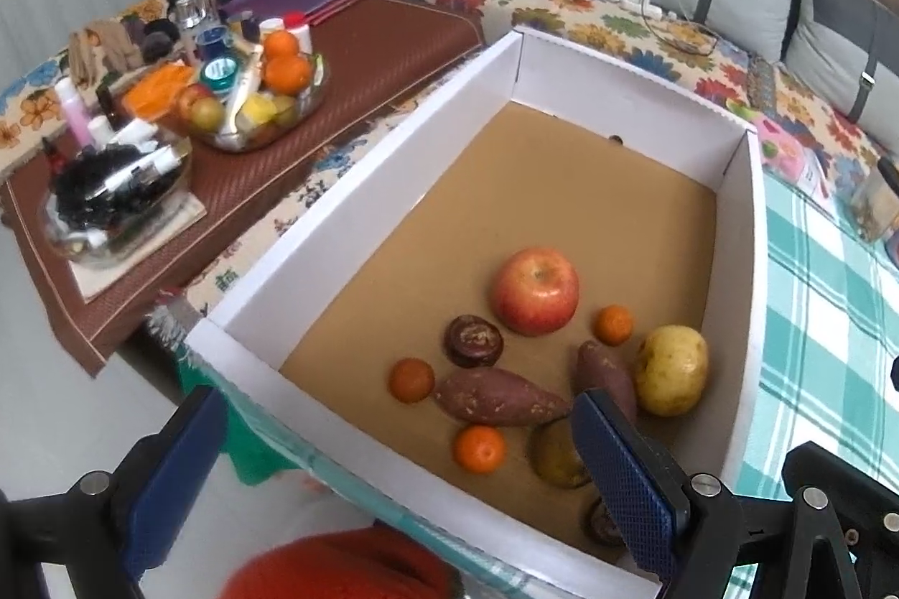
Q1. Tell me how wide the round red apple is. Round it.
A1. My estimate is 7 centimeters.

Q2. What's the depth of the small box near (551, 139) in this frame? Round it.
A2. Estimated at 48 centimeters.

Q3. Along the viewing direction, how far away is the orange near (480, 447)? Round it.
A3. 27 centimeters.

